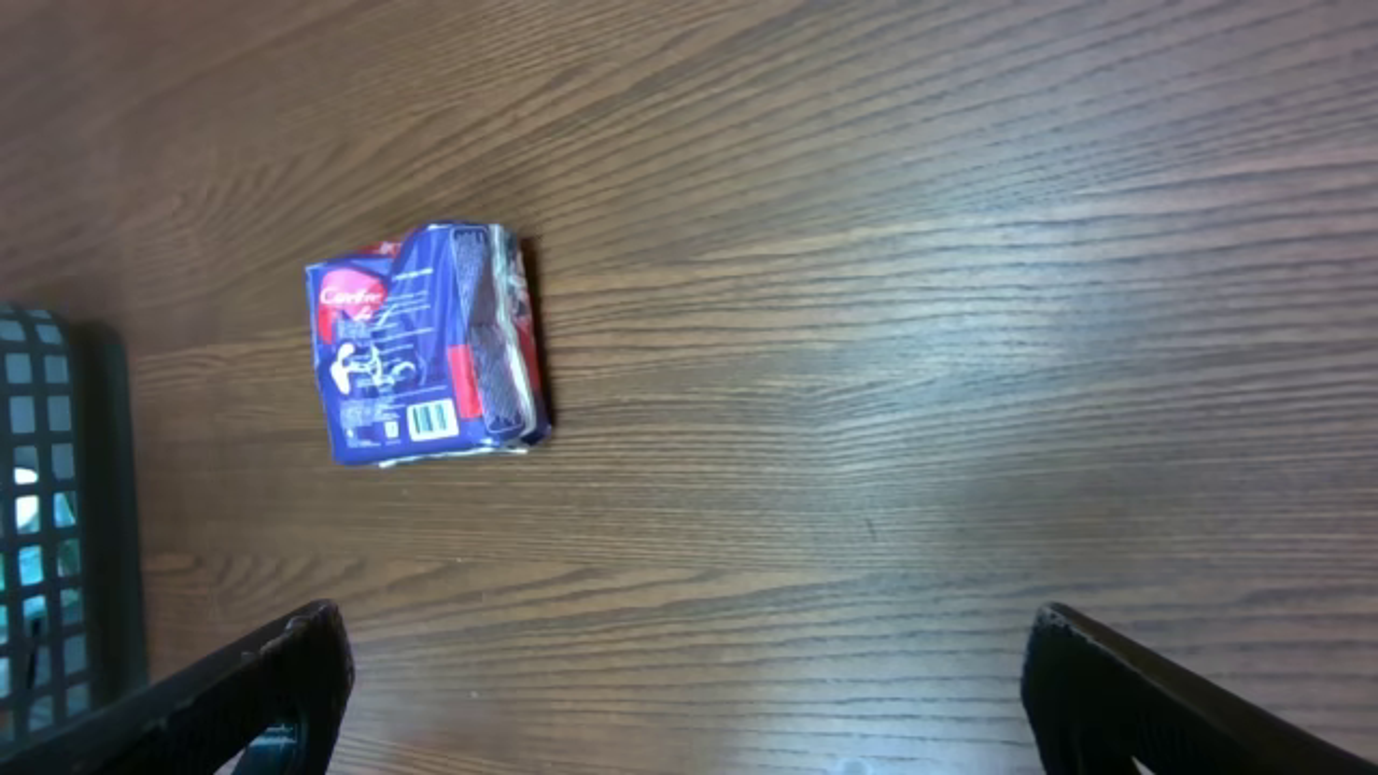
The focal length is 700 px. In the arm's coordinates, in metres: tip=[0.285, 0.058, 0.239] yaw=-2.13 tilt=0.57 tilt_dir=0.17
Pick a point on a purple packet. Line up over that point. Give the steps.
Purple packet: at (423, 332)
Where the gripper would land: (895, 451)
Gap right in the picture ≈ -0.234 m
Gap up in the picture ≈ 0.057 m
Picture right, in the arm's axes = (cos(yaw), sin(yaw)) = (cos(-2.13), sin(-2.13)) = (-0.531, -0.848)
Picture up, in the arm's axes = (-sin(yaw), cos(yaw)) = (0.848, -0.531)
Move = gap right × picture right + gap up × picture up = -0.234 × (-0.531, -0.848) + 0.057 × (0.848, -0.531) = (0.173, 0.168) m
Goal = tip + move = (0.285, 0.058) + (0.173, 0.168) = (0.458, 0.226) m
Length of the move = √(0.173² + 0.168²) = 0.241 m
Lined up already (within 0.02 m)? 0.241 ≥ 0.02, so no
